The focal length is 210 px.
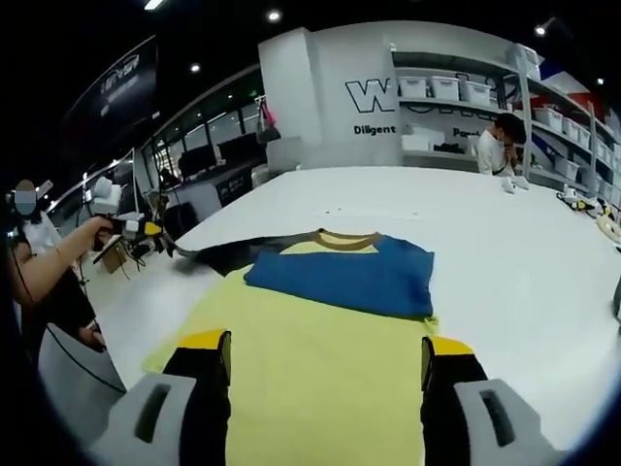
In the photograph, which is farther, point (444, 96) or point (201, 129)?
point (201, 129)

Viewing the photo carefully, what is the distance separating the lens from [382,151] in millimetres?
2336

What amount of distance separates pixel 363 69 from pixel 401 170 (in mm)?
2059

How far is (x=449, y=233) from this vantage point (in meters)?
0.37

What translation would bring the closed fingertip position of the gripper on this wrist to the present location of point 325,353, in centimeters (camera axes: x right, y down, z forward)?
(-0.7, 7.0, 8.0)

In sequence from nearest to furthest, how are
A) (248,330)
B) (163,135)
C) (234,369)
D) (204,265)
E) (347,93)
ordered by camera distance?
(234,369) < (248,330) < (204,265) < (347,93) < (163,135)

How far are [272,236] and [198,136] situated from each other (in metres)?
4.52

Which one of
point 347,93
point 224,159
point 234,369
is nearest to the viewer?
point 234,369

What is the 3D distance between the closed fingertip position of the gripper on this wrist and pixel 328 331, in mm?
119

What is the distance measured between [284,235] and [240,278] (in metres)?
0.15

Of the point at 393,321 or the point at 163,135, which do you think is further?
the point at 163,135

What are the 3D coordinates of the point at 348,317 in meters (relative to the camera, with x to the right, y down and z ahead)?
(0.034, 0.095, 0.248)

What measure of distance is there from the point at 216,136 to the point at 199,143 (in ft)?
1.88

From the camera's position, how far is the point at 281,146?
7.260 feet

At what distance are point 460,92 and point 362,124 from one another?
51.63 inches

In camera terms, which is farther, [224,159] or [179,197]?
[224,159]

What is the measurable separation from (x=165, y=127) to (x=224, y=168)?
11.141 feet

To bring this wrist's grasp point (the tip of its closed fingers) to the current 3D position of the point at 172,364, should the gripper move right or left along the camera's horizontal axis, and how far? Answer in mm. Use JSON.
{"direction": "left", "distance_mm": 76}

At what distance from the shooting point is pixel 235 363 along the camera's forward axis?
0.666 feet

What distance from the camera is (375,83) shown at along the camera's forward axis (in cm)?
188.6

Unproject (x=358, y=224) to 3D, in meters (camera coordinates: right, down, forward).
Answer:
(0.083, -0.042, 0.461)

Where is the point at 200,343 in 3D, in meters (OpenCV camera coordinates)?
(-0.060, 0.049, 0.079)

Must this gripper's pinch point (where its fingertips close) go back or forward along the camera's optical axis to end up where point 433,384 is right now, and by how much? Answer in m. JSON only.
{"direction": "back", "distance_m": 0.064}

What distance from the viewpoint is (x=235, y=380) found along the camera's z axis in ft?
0.60

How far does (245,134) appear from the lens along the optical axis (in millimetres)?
3098

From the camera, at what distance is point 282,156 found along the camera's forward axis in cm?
225.8

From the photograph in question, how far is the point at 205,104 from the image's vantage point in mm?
2947
